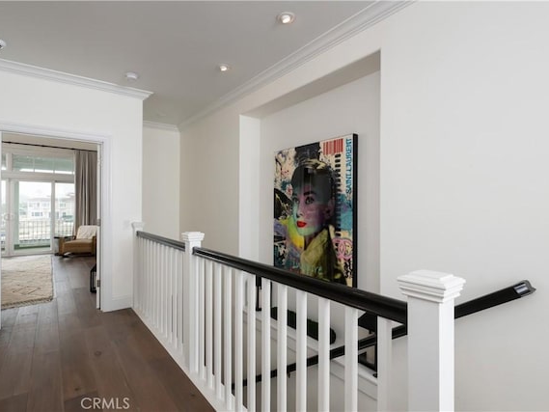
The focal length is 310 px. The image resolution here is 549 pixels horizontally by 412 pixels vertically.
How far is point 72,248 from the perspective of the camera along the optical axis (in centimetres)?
669

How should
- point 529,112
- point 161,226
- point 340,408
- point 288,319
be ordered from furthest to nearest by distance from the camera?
1. point 161,226
2. point 288,319
3. point 340,408
4. point 529,112

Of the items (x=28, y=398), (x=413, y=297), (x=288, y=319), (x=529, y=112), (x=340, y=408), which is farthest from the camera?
(x=288, y=319)

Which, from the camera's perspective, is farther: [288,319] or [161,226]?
[161,226]

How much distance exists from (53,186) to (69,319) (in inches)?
228

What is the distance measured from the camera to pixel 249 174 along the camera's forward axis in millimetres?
3714

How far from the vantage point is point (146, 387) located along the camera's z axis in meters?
1.99

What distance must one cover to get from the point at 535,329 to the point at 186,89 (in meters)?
3.60

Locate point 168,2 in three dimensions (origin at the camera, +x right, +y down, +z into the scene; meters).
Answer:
(-0.71, -1.36, 2.06)

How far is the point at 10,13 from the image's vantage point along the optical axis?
215 cm

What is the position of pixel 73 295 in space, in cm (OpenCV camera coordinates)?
(-256, 115, 389)

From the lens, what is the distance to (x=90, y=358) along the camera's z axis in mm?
2320

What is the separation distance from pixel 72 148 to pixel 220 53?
6.28m

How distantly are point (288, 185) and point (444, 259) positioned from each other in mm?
1721

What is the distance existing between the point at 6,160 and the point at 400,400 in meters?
8.66

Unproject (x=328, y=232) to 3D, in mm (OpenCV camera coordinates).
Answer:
(483, 234, 2797)

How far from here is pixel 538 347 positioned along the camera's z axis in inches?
58.8

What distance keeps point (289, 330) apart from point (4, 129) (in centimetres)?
331

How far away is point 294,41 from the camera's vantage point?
99.9 inches

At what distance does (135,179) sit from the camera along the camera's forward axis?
3.62m

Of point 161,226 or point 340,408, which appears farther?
point 161,226

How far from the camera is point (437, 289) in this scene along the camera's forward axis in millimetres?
799

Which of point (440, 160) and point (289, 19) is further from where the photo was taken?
point (289, 19)
